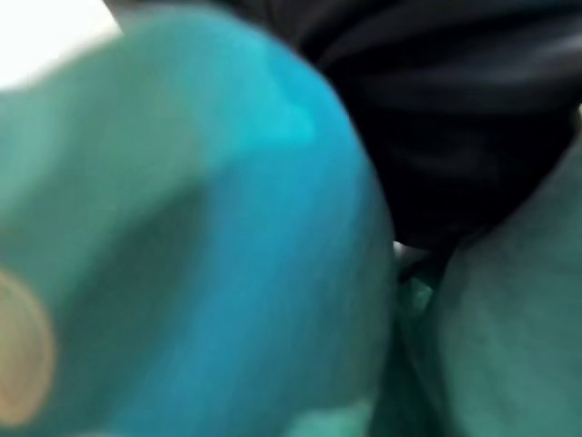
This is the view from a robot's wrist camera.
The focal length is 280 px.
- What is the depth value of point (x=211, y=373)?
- 6 centimeters
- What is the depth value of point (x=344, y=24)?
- 6 centimeters
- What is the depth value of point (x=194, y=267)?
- 6 centimeters
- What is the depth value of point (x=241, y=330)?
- 6 centimeters
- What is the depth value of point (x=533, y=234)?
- 7 centimeters
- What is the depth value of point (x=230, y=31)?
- 6 centimeters
